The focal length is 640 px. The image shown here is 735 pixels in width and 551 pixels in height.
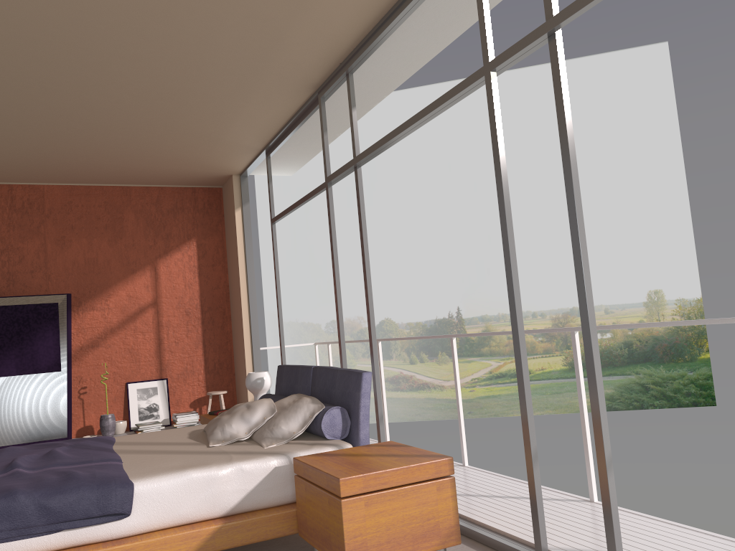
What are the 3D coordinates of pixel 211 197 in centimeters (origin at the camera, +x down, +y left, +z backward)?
(-98, 197, -802)

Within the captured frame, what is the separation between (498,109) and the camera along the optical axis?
122 inches

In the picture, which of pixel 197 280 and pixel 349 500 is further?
pixel 197 280

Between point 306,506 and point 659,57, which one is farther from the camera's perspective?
point 659,57

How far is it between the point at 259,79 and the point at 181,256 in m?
3.48

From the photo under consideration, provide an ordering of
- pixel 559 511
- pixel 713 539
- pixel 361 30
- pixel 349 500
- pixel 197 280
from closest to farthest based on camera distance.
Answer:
1. pixel 349 500
2. pixel 713 539
3. pixel 559 511
4. pixel 361 30
5. pixel 197 280

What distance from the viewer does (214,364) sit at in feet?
25.6

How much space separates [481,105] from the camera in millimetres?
23903

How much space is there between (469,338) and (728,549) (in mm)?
20820

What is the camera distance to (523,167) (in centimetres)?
2336

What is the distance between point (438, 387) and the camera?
77.6 feet

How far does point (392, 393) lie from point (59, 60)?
20.9 m

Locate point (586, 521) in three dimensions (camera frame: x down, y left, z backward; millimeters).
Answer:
(1291, -1145, -3334)

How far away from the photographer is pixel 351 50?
178 inches

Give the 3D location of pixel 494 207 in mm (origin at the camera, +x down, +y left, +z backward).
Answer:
(-2509, -4712, -23543)

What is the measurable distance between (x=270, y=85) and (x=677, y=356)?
20.5m

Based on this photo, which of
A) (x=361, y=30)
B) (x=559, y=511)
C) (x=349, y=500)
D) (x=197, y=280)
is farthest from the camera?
(x=197, y=280)

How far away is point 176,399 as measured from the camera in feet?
24.8

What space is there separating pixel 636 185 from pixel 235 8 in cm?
2121

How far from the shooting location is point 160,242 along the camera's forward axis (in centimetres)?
770

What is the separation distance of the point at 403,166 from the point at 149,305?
18.0 meters

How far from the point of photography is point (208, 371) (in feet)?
25.4

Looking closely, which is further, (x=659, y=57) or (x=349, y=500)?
(x=659, y=57)
